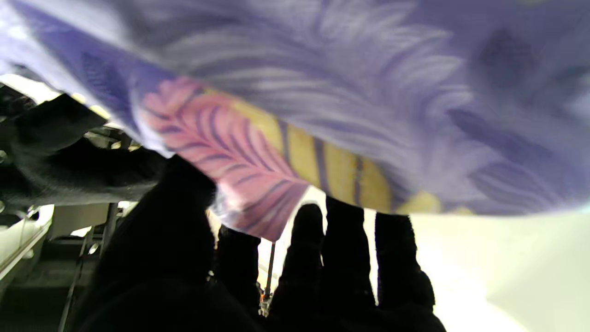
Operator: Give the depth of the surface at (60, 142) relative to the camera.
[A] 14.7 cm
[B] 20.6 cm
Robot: A
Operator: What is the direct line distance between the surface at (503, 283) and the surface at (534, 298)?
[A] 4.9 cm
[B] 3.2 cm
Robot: A
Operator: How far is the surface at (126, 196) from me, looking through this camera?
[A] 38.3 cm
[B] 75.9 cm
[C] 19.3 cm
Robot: C
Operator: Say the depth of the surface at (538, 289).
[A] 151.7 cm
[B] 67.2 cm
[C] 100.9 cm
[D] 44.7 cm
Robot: D
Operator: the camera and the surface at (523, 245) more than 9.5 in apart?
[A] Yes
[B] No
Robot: A
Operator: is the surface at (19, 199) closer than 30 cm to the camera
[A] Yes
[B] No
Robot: A
